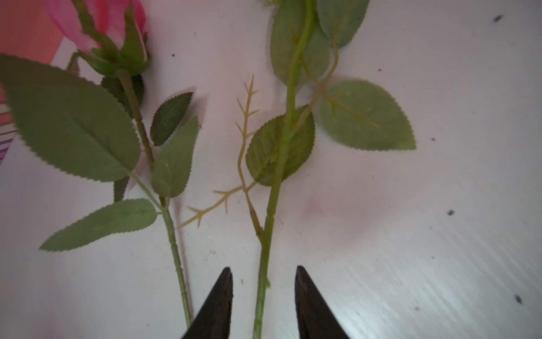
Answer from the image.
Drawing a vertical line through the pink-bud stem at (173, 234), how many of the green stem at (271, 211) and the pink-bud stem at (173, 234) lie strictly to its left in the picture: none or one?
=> None
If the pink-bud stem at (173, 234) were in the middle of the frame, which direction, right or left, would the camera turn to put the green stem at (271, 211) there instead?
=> Right
